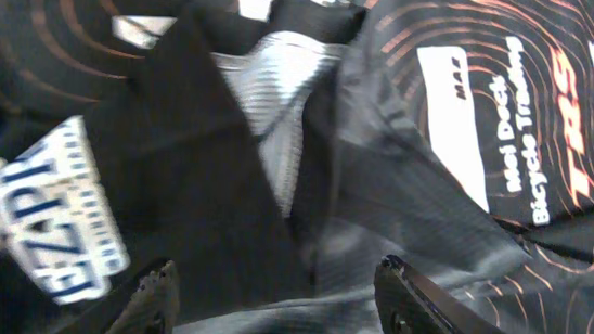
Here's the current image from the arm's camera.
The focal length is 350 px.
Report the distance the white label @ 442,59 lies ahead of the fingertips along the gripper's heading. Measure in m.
0.095
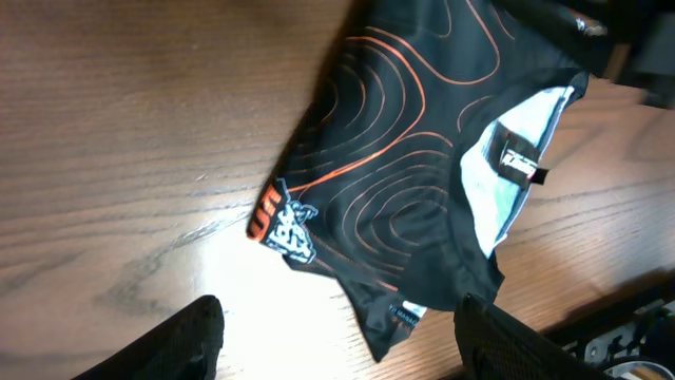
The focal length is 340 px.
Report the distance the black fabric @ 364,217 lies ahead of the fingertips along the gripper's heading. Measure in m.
0.119
